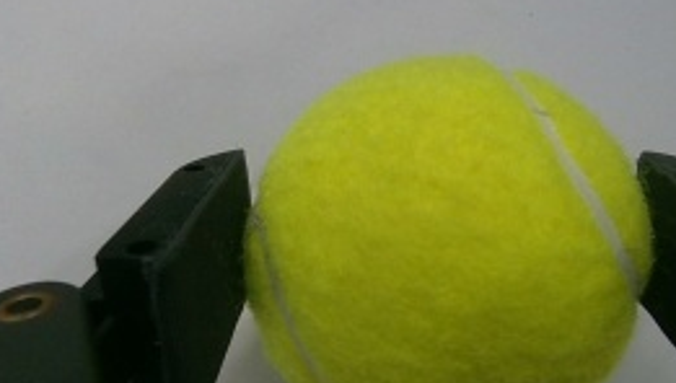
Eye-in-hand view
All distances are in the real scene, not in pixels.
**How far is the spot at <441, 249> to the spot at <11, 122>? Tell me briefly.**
That's roughly 5.0 inches.

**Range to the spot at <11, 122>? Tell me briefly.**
It's 6.0 inches away.

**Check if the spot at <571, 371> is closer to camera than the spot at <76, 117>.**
yes

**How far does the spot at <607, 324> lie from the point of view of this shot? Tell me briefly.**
I'd estimate 3.0 inches.

